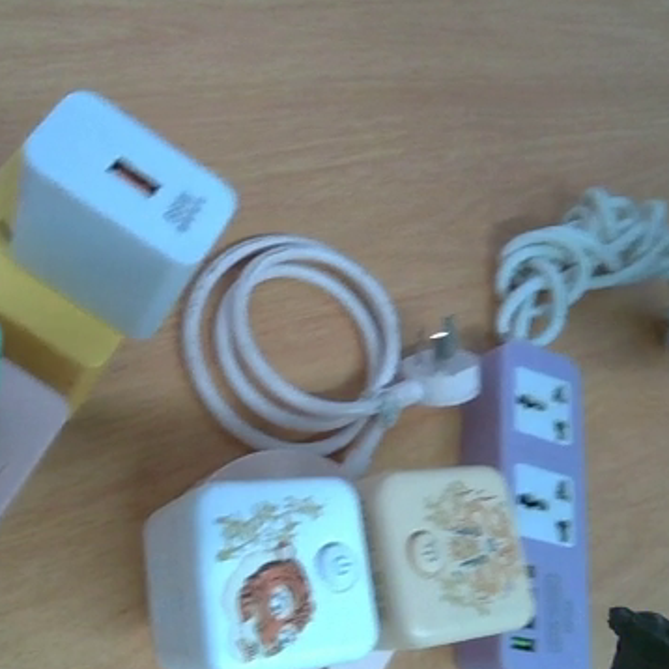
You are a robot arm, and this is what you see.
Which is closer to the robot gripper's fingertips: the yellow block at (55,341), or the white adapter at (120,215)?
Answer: white adapter
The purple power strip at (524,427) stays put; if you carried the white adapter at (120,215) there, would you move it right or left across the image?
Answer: right
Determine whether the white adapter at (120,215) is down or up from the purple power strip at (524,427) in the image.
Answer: up
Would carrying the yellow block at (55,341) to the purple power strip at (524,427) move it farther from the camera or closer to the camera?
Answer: farther
